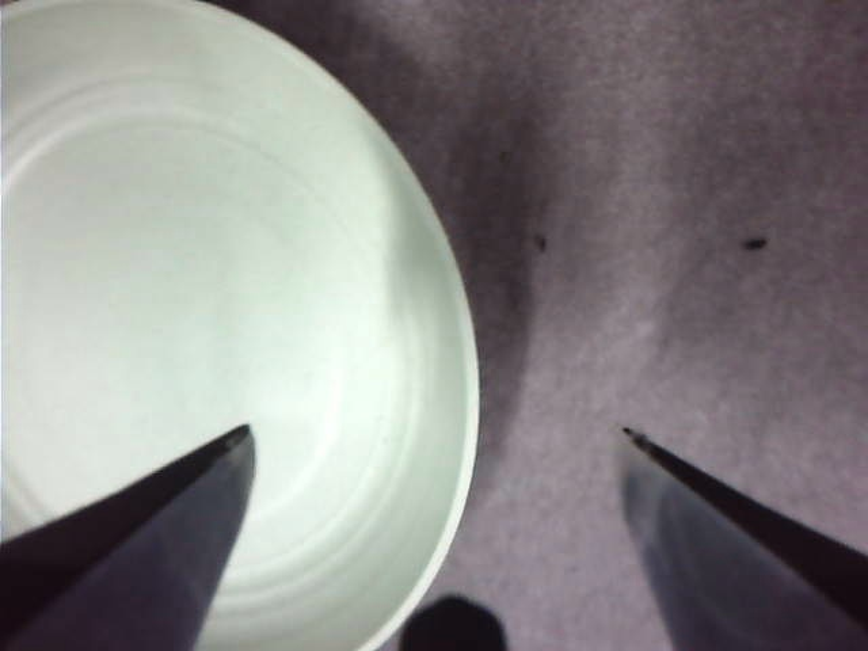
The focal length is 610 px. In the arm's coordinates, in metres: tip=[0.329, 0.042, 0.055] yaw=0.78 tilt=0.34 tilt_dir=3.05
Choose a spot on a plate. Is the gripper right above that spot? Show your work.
Plate: pixel (227, 257)
Spot straight below the gripper: (471, 404)
Gap right in the picture ≈ -0.077 m
Gap up in the picture ≈ 0.039 m
Picture right, in the arm's axes = (cos(yaw), sin(yaw)) = (cos(0.78), sin(0.78)) = (0.711, 0.703)
Picture up, in the arm's axes = (-sin(yaw), cos(yaw)) = (-0.703, 0.711)
Move = gap right × picture right + gap up × picture up = -0.077 × (0.711, 0.703) + 0.039 × (-0.703, 0.711) = (-0.082, -0.026) m
Target = tip + move = (0.329, 0.042) + (-0.082, -0.026) = (0.247, 0.016) m
Distance to move = √((-0.082)² + (-0.026)²) = 0.086 m
Lined up (within 0.02 m)? 0.086 ≥ 0.02, so no
